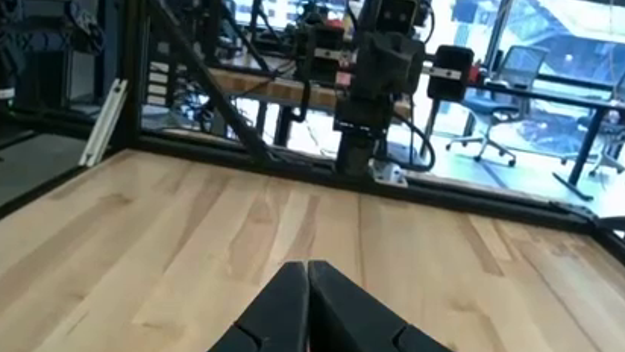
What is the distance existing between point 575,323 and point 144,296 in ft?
1.35

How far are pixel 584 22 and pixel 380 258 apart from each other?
4698 mm

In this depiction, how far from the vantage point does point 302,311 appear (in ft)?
0.26

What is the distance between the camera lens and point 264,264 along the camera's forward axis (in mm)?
492

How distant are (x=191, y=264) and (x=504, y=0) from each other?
4658 mm

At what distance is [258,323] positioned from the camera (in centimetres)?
7.3

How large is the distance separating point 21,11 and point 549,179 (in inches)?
165.24

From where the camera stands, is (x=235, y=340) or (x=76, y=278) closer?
(x=235, y=340)

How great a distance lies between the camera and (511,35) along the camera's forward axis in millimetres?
4542

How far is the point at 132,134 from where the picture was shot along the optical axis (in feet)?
2.50

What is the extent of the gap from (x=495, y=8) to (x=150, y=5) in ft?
14.34

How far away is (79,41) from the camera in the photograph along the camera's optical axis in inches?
37.40

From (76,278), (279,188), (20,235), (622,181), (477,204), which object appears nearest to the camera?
(76,278)

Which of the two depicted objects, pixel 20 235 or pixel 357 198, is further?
pixel 357 198

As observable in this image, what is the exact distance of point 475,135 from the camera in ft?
15.00

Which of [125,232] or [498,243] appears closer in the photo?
[125,232]

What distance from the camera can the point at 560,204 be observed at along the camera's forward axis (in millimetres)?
829

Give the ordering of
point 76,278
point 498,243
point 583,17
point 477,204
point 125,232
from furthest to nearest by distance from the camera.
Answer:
1. point 583,17
2. point 477,204
3. point 498,243
4. point 125,232
5. point 76,278

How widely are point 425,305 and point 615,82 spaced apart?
4838 millimetres

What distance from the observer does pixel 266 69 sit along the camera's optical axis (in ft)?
6.10

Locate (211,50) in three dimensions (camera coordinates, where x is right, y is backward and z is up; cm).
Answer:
(-41.3, -200.8, 50.7)

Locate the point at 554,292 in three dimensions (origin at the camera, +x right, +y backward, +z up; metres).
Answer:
(0.265, -0.558, -0.128)

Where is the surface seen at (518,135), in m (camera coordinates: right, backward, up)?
(1.818, -4.589, 0.351)
